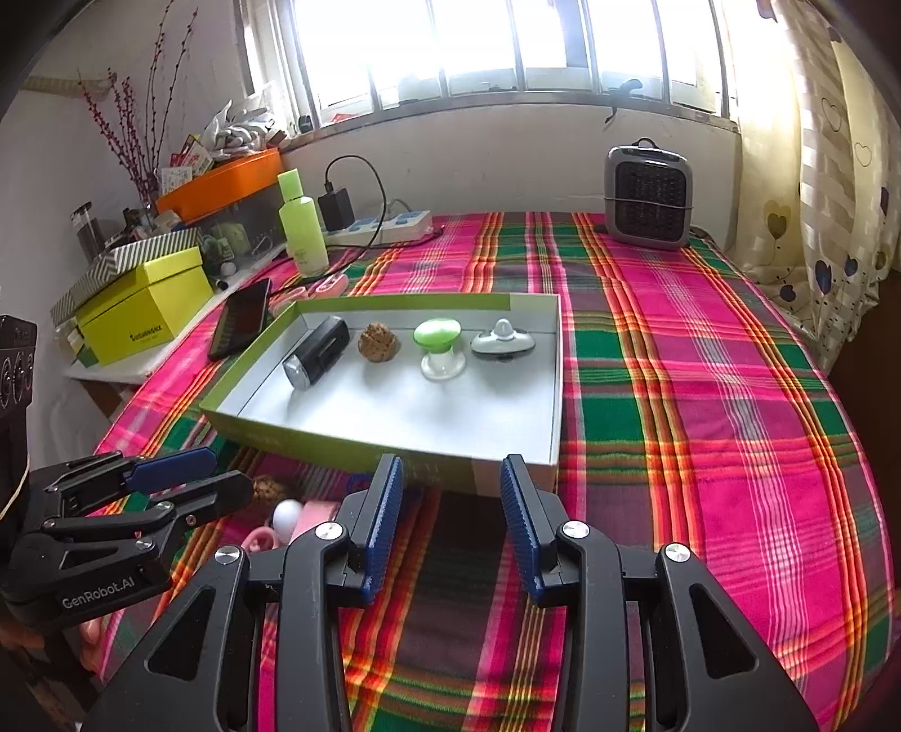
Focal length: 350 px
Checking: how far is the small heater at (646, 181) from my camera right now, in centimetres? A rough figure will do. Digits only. 32
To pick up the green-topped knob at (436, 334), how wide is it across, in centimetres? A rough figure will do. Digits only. 3
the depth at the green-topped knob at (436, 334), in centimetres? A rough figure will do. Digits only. 23
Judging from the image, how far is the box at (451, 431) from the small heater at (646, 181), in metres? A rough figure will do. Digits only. 0.38
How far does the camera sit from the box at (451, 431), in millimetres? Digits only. 208
